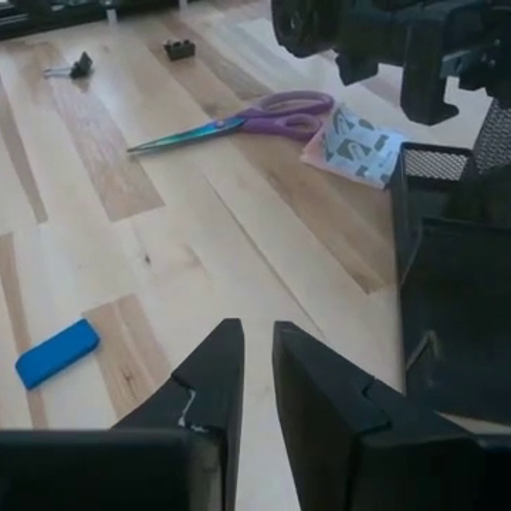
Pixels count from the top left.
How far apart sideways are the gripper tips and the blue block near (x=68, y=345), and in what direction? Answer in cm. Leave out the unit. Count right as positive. -10
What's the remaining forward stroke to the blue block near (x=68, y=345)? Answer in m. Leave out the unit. 0.15
